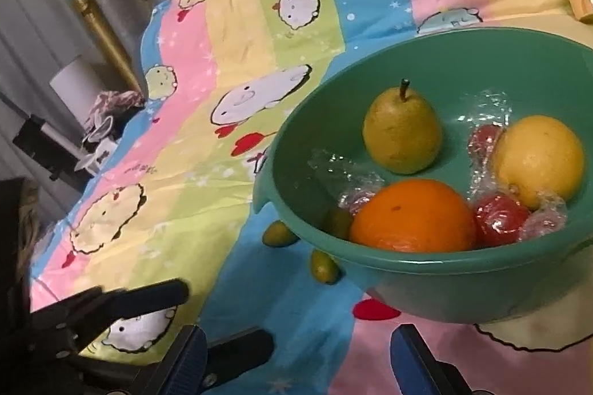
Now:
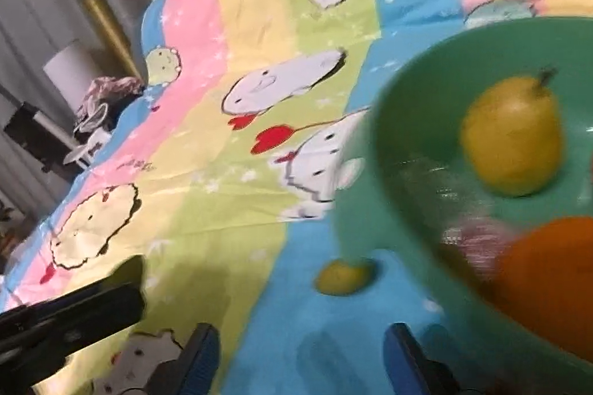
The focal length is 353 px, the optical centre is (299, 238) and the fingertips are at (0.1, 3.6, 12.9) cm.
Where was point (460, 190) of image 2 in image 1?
[359, 172]
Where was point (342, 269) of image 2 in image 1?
[280, 228]
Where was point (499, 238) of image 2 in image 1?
[367, 200]
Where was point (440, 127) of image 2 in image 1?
[349, 128]
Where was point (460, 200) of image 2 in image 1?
[353, 179]
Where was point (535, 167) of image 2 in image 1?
[408, 151]
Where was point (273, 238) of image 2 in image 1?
[243, 214]
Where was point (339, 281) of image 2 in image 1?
[278, 236]
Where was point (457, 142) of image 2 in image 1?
[362, 139]
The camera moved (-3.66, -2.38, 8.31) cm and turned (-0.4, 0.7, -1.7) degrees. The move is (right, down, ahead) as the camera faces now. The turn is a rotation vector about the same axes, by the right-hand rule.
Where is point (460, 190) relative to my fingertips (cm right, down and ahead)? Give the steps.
Same point in image 1: (359, 172)
Lens distortion: too large to triangulate
Estimated depth ≈ 15.1 cm
Right of the camera ≈ 7.5 cm
Down from the camera ≈ -2.2 cm
From the fingertips = (right, down, depth) − fingertips = (7.5, -2.2, 15.1) − (0.1, 3.6, 12.9) = (7.4, -5.8, 2.2) cm
Between the fingers? no
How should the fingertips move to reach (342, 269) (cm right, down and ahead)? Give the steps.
Same point in image 1: (280, 228)
Lens distortion: small
Without the rotation = (280, 228) rotated by (0.4, -0.7, 1.7) degrees = (276, 225)
Disparity in x = 276 − 342 = -66 px
Pixels from centre = 276 − 299 = -23 px
Depth = (focal length × move right − pixels from centre × move ahead) / disparity = (353 × (-3.66) − (-23) × 8.31) / (-66) = (-1291.98 − (-191.13)) / (-66) = -1100.85 / (-66) = 16.7 cm
Right of the camera = (x − centre x) × depth / focal length = (342 − 299) × 16.7 / 353 = 2.0 cm
Down from the camera = (y − centre y) × depth / focal length = (269 − 238) × 16.7 / 353 = 1.5 cm
From the fingertips = (right, down, depth) − fingertips = (2.0, 1.5, 16.7) − (0.1, 3.6, 12.9) = (1.9, -2.1, 3.8) cm
Between the fingers? no
